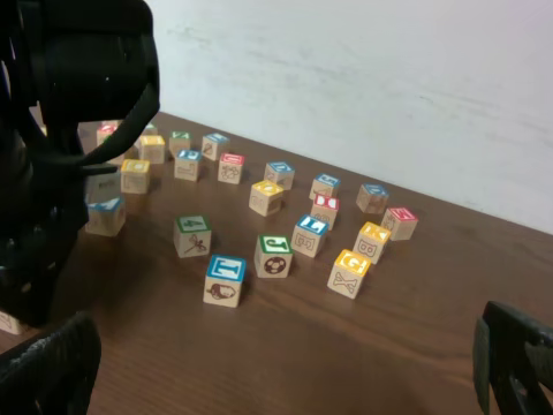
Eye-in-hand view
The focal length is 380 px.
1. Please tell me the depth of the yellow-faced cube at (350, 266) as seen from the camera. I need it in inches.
14.1 in
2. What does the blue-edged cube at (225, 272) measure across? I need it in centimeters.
3.0 cm
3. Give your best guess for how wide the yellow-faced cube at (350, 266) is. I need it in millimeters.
30 mm
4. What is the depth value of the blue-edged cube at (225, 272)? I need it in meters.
0.315 m
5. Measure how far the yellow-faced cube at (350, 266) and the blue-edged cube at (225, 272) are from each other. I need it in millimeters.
121 mm
